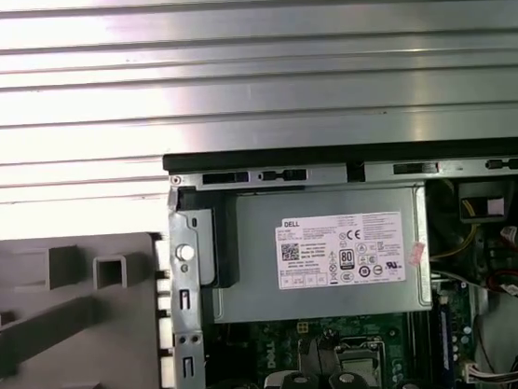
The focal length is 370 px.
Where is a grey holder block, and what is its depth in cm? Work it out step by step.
Location: (112, 270)
Opposite edges: (93, 273), (143, 270)
Span in the image = √((143 − 93)² + (273 − 270)²) = 50 px
Real span ≈ 4.4 cm
Distance from the camera = focal length × real span / span in the image = 370 × 4.4 / 50 = 32.6 cm
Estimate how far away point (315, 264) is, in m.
0.224
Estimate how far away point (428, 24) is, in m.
0.390
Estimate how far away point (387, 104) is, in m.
0.389
